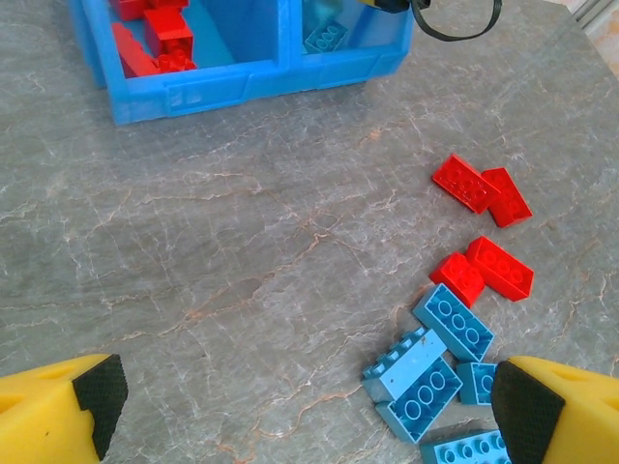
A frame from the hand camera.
A ruler laid along the red block at column 504, row 273 would read about 3 in.
From the lens, the bright blue bin at column 261, row 68 is about 13 in away.
